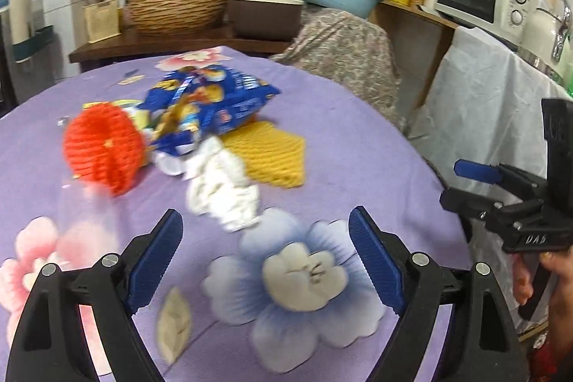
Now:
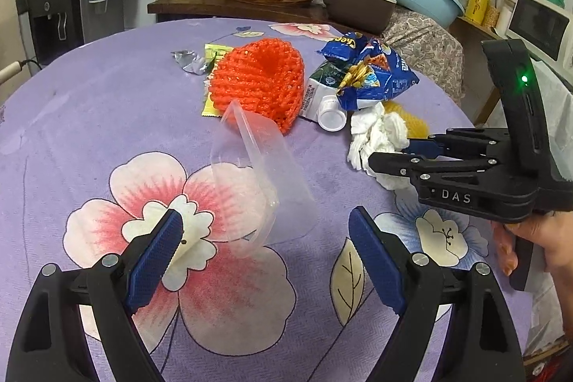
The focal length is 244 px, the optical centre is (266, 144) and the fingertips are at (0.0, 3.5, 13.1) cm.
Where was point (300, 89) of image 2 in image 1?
[134, 142]
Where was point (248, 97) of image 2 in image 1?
[87, 162]
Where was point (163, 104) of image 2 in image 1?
[49, 171]
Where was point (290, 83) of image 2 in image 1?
[121, 140]
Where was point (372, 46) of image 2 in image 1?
[187, 83]
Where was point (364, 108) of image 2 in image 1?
[190, 152]
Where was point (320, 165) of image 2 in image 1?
[159, 213]
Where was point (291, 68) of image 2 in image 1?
[116, 127]
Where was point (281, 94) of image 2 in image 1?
[115, 152]
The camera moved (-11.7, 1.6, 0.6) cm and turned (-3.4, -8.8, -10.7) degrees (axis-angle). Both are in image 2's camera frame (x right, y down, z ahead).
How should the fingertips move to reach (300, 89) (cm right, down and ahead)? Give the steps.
Match in image 1: (134, 142)
Lens distortion: too large to triangulate
Depth ≈ 21.5 cm
Right of the camera ≈ 3.1 cm
Down from the camera ≈ -5.0 cm
From the fingertips = (right, down, depth) - fingertips = (3.1, -5.0, 21.5) - (0.0, 3.5, 13.1) = (3.1, -8.5, 8.4) cm
Between the fingers? no
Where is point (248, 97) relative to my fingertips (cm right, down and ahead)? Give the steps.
Match in image 1: (87, 162)
Lens distortion: too large to triangulate
Depth ≈ 19.3 cm
Right of the camera = (x - centre x) · depth / focal length = (248 - 266) · 19.3 / 244 = -1.4 cm
Down from the camera = (y - centre y) · depth / focal length = (97 - 144) · 19.3 / 244 = -3.7 cm
From the fingertips = (right, down, depth) - fingertips = (-1.4, -3.7, 19.3) - (0.0, 3.5, 13.1) = (-1.4, -7.2, 6.2) cm
Between the fingers? no
